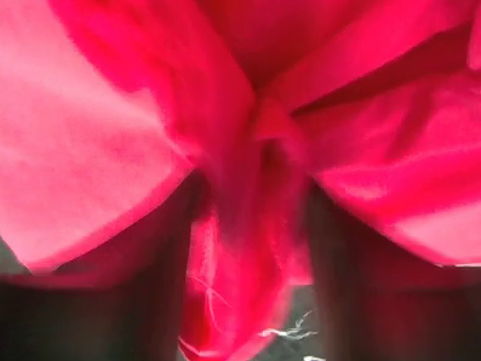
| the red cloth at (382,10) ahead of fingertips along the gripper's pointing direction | 1.3 cm |
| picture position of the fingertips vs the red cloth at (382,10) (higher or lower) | lower |
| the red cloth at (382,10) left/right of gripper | right |
